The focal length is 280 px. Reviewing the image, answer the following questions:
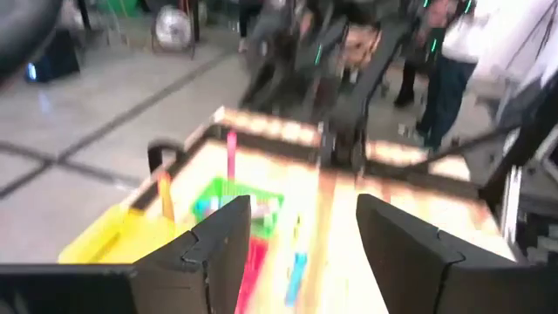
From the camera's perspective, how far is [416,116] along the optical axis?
9.507 feet

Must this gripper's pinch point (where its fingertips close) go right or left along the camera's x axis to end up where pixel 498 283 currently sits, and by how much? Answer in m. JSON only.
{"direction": "right", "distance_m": 0.026}

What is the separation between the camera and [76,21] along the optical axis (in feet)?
11.962

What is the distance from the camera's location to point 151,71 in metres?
3.330

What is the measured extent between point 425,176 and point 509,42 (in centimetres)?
320.2

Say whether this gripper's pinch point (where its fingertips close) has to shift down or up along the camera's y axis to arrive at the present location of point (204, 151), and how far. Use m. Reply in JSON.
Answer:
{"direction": "up", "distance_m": 0.041}

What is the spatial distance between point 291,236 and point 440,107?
2.002 metres

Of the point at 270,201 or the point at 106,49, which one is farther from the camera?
the point at 106,49

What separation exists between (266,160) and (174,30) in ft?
12.377

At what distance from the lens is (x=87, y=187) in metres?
1.739

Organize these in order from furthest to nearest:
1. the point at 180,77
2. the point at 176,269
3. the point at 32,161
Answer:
the point at 180,77
the point at 32,161
the point at 176,269

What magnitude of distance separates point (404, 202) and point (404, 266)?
0.636 metres

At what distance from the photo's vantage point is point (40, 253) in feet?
4.453

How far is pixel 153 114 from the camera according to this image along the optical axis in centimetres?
253.6

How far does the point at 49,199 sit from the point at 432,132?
264.3 cm

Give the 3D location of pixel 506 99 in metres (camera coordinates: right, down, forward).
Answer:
(1.733, -0.458, 2.138)

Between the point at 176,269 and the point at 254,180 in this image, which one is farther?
the point at 254,180

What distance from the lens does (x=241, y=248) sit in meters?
0.090

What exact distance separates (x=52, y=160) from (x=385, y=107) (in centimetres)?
295.3

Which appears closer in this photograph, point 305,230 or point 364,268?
point 364,268

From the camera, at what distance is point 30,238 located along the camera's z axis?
1.415m

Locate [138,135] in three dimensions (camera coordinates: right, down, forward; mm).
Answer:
(-1137, -192, 2241)

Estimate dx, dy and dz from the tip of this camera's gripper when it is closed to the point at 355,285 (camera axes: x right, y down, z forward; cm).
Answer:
(11.4, 19.0, 35.7)

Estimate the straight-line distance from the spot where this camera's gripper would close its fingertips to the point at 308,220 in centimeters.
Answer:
48.0

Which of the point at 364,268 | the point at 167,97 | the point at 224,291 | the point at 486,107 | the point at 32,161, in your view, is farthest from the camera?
the point at 167,97

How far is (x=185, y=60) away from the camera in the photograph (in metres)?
3.766

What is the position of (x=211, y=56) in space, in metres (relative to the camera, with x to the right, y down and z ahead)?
(-0.993, -1.480, 4.029)
